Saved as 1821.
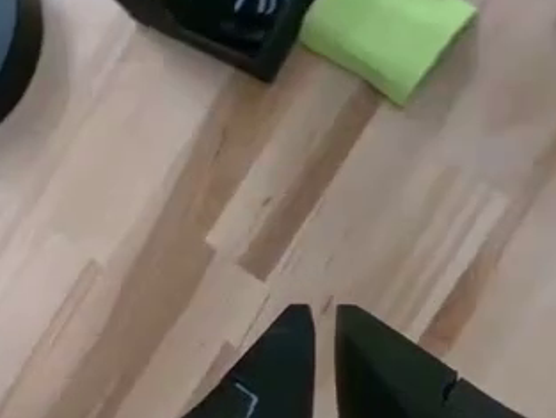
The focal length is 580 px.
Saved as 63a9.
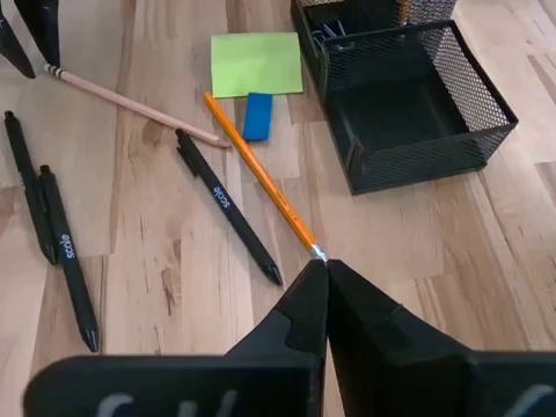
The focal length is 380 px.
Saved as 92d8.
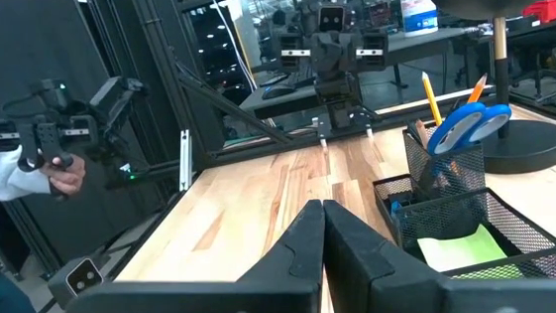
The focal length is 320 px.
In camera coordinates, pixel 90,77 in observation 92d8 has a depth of 224 cm.
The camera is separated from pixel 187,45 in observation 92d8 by 323 cm.
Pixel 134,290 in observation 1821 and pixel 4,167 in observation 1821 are 12 cm apart.
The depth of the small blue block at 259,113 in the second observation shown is 30 cm.
